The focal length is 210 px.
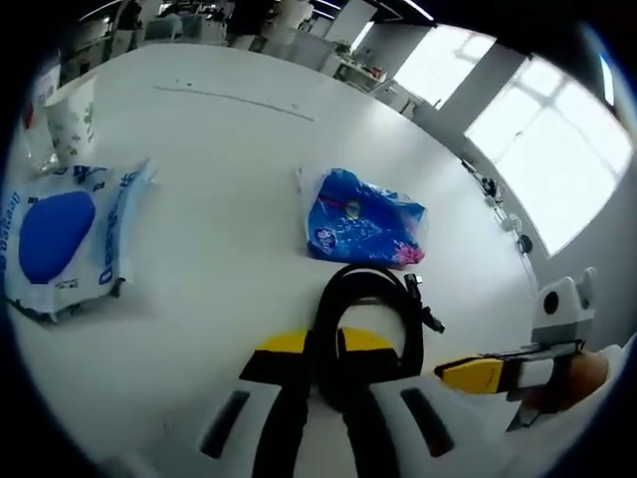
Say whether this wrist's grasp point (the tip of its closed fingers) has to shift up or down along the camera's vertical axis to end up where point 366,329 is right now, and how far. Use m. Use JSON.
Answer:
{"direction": "down", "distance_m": 0.018}

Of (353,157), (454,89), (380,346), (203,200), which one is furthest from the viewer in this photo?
(454,89)

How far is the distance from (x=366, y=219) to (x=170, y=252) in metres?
0.171

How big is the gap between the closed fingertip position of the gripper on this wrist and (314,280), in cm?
3.2

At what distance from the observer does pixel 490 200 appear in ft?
2.656

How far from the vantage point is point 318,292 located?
0.476 ft

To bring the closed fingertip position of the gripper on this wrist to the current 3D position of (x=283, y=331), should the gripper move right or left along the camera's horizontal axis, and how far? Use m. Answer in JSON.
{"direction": "left", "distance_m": 0.023}

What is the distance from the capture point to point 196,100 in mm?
211

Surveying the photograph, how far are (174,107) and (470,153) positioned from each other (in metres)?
2.640

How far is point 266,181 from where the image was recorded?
18.2 centimetres

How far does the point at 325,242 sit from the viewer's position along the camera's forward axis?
167 mm

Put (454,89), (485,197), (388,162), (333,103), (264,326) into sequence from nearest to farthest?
(264,326) → (388,162) → (333,103) → (485,197) → (454,89)

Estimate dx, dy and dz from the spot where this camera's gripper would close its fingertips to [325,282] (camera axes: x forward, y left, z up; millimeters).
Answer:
(29, -3, 17)

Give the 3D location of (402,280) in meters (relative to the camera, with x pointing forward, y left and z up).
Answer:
(0.193, -0.076, -0.043)

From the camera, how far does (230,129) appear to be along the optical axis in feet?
0.667

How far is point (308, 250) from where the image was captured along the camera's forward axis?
162mm

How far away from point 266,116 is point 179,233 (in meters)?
0.219

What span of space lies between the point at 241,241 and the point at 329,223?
75mm

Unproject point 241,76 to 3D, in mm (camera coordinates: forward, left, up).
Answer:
(325, 179, 343)

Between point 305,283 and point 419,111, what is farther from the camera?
point 419,111

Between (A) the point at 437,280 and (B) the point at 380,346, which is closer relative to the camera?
(B) the point at 380,346

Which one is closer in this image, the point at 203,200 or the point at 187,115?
the point at 203,200

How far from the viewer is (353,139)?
0.334 metres

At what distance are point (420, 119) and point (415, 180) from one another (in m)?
2.795

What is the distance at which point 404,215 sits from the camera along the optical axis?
0.707 feet

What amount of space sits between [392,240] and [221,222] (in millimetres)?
160

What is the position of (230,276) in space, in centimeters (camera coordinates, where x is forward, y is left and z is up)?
(12.2, 6.0, -2.5)
